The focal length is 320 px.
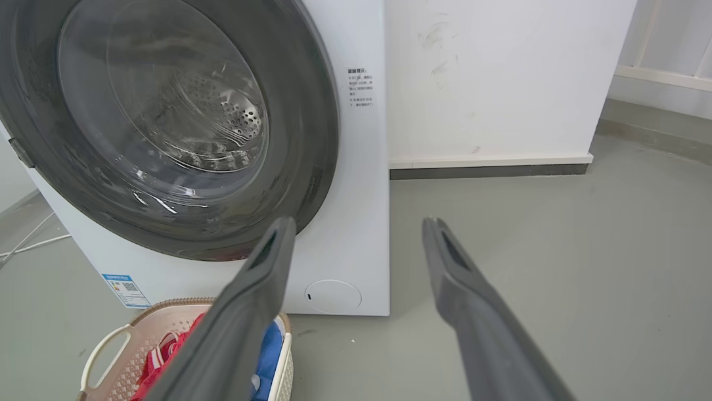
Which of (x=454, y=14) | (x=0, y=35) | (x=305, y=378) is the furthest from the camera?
(x=454, y=14)

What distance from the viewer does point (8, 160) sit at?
1068 millimetres

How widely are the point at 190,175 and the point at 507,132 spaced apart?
92.1 cm

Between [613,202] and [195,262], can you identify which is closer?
[195,262]

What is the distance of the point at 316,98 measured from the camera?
1.217 feet

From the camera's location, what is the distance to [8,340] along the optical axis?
711 millimetres

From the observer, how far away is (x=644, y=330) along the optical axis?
631 millimetres

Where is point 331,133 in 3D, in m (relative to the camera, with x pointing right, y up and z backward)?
(-0.031, 0.081, -0.396)

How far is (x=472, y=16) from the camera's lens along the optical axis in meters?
0.871

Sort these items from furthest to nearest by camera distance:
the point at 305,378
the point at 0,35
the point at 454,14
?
the point at 454,14 → the point at 305,378 → the point at 0,35

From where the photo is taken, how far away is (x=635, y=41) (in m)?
1.270

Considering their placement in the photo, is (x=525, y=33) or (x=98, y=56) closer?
(x=98, y=56)

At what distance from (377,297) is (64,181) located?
0.561m

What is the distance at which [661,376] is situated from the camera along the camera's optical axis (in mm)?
557

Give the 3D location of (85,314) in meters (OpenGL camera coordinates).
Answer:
(-0.667, -0.280, -0.762)

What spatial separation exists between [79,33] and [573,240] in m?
1.087

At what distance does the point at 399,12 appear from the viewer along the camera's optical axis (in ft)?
2.854

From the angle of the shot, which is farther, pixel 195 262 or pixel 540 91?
pixel 540 91

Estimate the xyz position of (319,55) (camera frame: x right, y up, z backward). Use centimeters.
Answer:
(-4.0, 15.5, -34.8)

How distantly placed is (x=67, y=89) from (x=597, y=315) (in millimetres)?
1024

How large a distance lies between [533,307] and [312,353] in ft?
1.590

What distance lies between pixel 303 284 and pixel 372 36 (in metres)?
0.451

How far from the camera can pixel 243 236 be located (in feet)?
1.665
